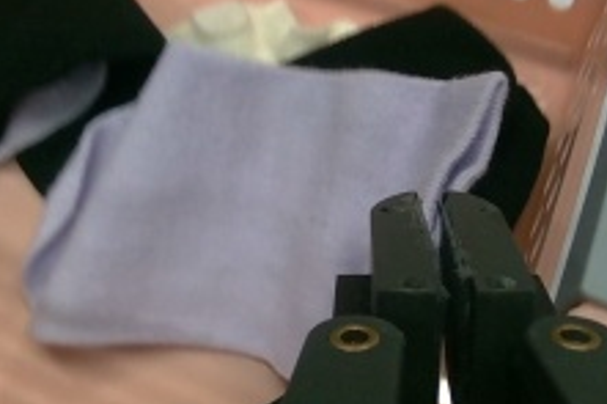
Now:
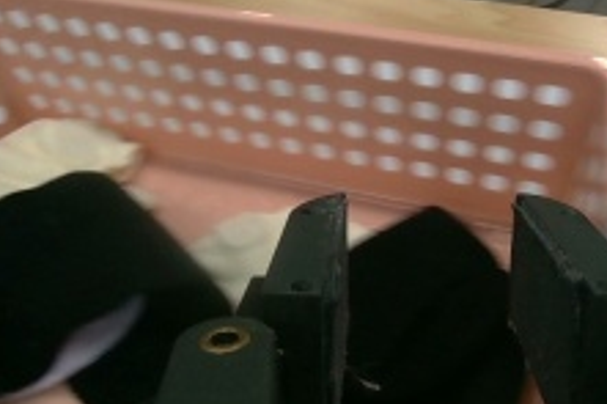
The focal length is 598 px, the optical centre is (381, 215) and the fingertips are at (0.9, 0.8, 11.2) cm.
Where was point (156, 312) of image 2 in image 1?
[118, 91]
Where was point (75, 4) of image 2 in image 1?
out of view
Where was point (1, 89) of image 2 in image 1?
out of view
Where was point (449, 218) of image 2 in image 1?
[458, 20]
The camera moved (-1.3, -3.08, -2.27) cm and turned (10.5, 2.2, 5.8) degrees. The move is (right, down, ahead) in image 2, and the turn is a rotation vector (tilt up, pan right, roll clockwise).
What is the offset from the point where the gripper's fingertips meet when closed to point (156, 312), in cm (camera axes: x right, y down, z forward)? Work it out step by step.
Match in image 1: (118, 91)
Lens distortion: small
Without the rotation = (118, 91) rotated by (-10.5, -2.2, -5.8) degrees = (89, 229)
Parallax in y = 229 - 312 = -83 px
Pixels from centre = 229 - 215 = 14 px
Depth = (focal length · move down - pixels from centre · move ahead) / parallax = (598 · (-3.08) - 14 · (-2.27)) / (-83) = (-1841.84 - (-31.78)) / (-83) = -1810.06 / (-83) = 21.8 cm
Right of the camera = (x - centre x) · depth / focal length = (156 - 381) · 21.8 / 598 = -8.2 cm
Down from the camera = (y - centre y) · depth / focal length = (312 - 215) · 21.8 / 598 = 3.5 cm
From the fingertips = (right, down, depth) - fingertips = (-8.2, 3.5, 21.8) - (0.9, 0.8, 11.2) = (-9.1, 2.7, 10.6) cm
Would the fingertips close on that exact spot? no
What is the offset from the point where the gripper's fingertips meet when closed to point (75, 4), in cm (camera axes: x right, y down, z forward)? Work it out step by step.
Match in image 1: out of view, so can't triangulate
Depth by eye ≈ 23.6 cm
Right of the camera = (x - centre x) · depth / focal length = (75 - 381) · 23.6 / 598 = -12.1 cm
Down from the camera = (y - centre y) · depth / focal length = (4 - 215) · 23.6 / 598 = -8.3 cm
From the fingertips = (right, down, depth) - fingertips = (-12.1, -8.3, 23.6) - (0.9, 0.8, 11.2) = (-13.0, -9.1, 12.4) cm
Would the fingertips close on that exact spot? no
